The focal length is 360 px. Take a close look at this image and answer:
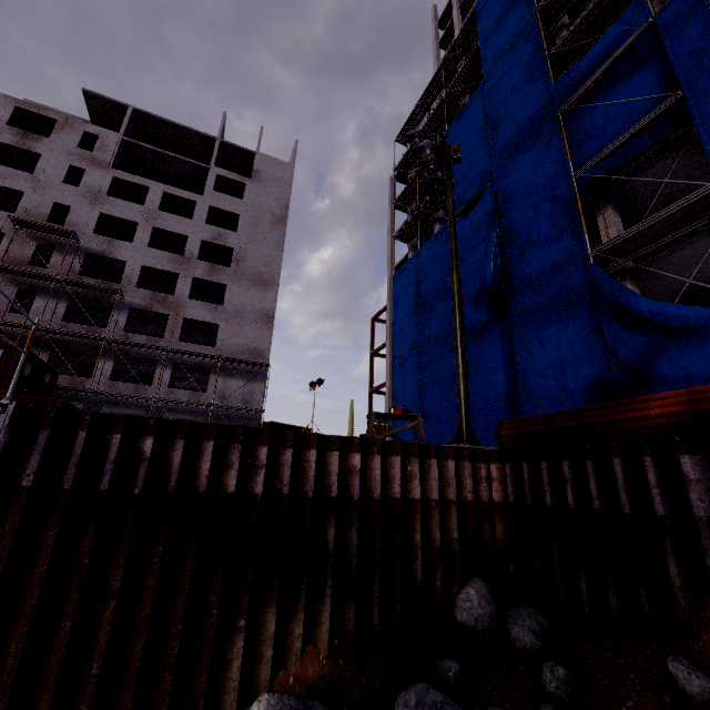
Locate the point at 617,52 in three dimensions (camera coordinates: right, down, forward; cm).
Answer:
(1076, -1240, 1456)

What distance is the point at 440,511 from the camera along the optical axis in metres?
8.20

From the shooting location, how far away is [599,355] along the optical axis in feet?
42.7

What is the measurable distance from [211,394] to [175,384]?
11392mm

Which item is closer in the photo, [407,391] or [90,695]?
[90,695]

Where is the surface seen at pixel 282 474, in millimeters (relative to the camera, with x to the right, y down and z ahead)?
(-1429, 2345, 6980)

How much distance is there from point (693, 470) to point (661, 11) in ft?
57.4

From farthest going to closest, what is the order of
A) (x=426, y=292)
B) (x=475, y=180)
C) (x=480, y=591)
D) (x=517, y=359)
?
1. (x=426, y=292)
2. (x=475, y=180)
3. (x=517, y=359)
4. (x=480, y=591)

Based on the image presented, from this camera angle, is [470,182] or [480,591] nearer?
[480,591]

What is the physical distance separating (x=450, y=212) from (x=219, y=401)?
78.7ft

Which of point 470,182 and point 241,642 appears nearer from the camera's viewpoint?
point 241,642

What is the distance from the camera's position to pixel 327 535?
6965 millimetres

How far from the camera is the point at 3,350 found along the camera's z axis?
1839 cm

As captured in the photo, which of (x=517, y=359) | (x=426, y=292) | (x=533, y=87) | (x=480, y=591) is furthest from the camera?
(x=426, y=292)

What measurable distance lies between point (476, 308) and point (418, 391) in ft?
23.3

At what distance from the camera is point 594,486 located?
21.5 feet

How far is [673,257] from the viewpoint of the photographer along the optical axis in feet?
43.9

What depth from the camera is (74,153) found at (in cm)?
3070

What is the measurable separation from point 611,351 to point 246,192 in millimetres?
35364

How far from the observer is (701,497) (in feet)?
17.0

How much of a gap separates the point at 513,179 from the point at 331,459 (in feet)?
60.7

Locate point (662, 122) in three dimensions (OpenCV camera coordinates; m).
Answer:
(11.28, -8.52, 13.01)

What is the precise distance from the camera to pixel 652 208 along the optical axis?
16.3 metres
